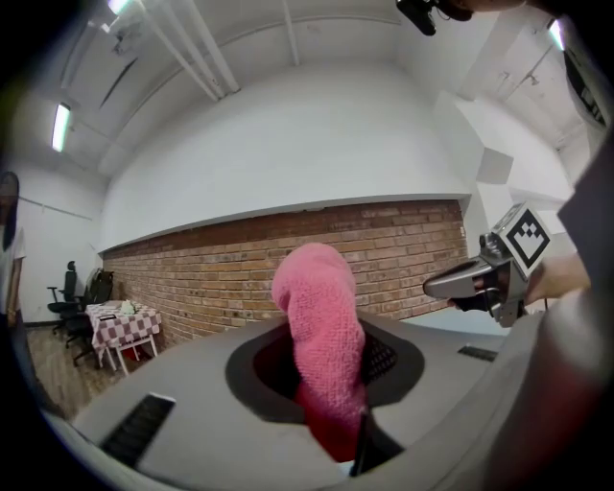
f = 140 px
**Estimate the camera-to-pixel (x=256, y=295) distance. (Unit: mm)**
748

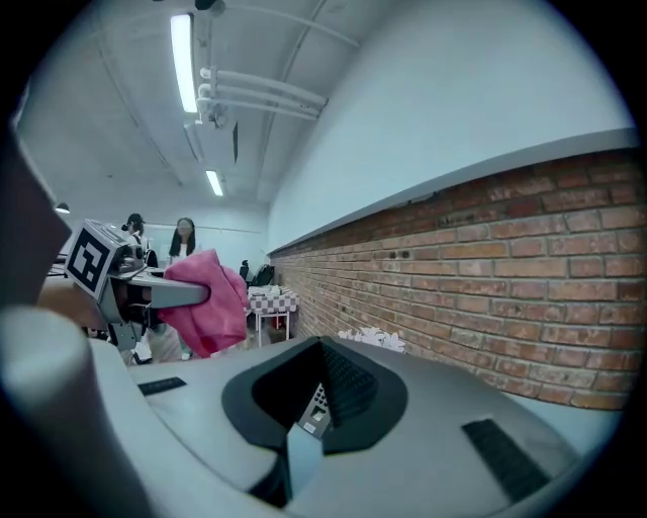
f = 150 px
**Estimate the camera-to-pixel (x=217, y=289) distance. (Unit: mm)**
178

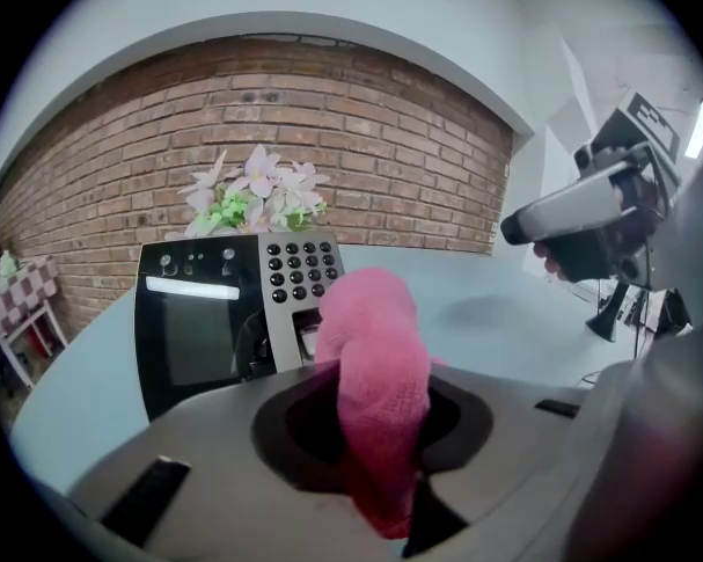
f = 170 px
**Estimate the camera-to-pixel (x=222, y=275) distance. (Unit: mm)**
98

